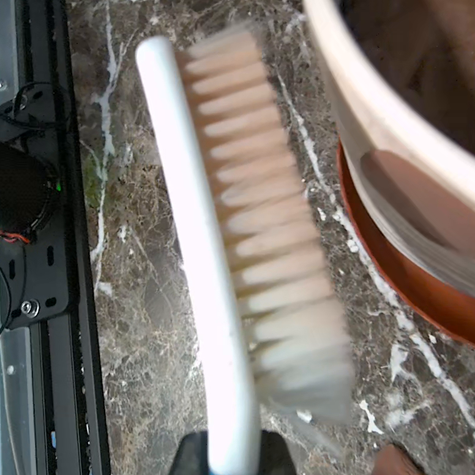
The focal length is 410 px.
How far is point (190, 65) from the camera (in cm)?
9.9
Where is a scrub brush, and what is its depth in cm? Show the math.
Position in the image: (267, 311)
Edges: (192, 304), (331, 284)
Span in pixels = √((331 - 192)² + (304 - 284)²) = 140 px
True span ≈ 3.0 cm
Depth = focal length · true span / span in pixels = 410 · 3.0 / 140 = 8.8 cm
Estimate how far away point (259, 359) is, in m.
0.084
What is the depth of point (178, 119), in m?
0.092
